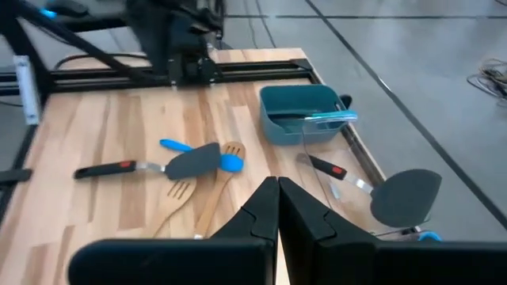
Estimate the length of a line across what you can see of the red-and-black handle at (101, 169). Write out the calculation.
Physical size ≈ 11.7 cm
Edges: (75, 173), (135, 165)
Size in the image = √((135 − 75)² + (173 − 165)²) = 61 px
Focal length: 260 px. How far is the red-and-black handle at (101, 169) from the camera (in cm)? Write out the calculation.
Distance = focal length × physical size / size in the image = 260 × 11.7 / 61 = 49.9 cm
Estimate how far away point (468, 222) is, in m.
1.534
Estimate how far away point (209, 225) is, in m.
0.484
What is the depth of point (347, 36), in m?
2.966
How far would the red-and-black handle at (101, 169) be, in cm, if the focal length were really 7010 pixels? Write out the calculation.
Distance = focal length × physical size / size in the image = 7010 × 11.7 / 61 = 1344.5 cm
